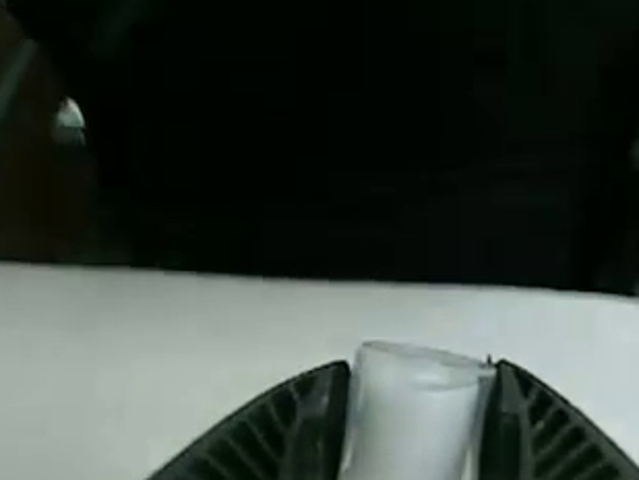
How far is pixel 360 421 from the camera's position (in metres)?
0.133

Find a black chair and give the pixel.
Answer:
[325,63]

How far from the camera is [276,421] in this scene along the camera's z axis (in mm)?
124

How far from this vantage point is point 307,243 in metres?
0.638

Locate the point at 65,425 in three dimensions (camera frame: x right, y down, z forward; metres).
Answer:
(-0.124, 0.091, 0.478)

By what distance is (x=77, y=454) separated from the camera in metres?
0.466

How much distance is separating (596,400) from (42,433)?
0.885ft

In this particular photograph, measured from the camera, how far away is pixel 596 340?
454 millimetres

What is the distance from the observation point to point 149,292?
1.746 feet

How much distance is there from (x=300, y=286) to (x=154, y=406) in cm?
9.8

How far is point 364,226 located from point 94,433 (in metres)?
0.233

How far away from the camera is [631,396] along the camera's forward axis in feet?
1.409

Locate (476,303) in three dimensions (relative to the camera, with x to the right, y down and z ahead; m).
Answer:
(0.082, 0.033, 0.482)

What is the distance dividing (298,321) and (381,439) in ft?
1.214

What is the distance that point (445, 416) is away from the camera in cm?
12.9
